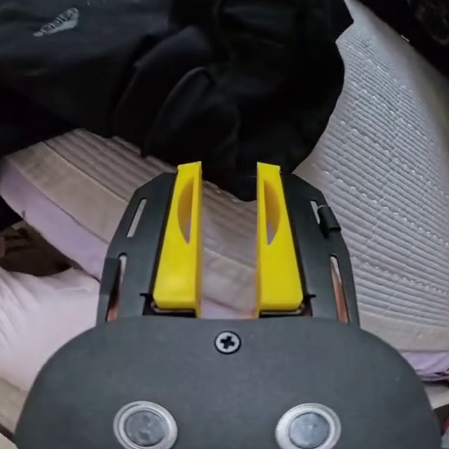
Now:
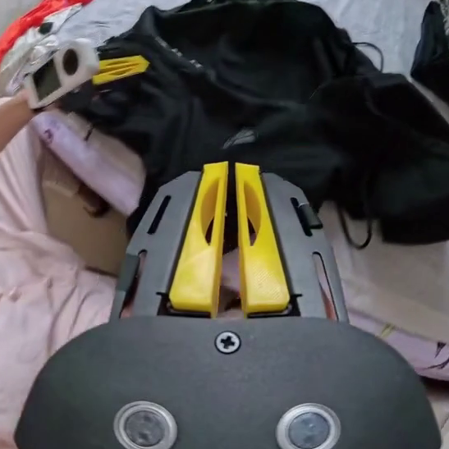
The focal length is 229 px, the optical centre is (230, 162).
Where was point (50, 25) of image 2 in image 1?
out of view
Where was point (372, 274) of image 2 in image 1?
[232, 245]
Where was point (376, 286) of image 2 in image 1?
[239, 264]
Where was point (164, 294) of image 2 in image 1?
on the gripper
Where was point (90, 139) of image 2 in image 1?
out of view
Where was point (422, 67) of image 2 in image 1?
out of view
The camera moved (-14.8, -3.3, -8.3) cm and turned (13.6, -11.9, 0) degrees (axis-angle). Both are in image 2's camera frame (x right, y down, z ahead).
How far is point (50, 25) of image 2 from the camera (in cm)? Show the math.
Same point in image 1: out of view, so can't triangulate
Depth by eye ≈ 55.6 cm
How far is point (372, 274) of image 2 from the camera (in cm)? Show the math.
Same point in image 1: (232, 245)
Lens distortion: too large to triangulate
Depth by eye ≈ 24.8 cm
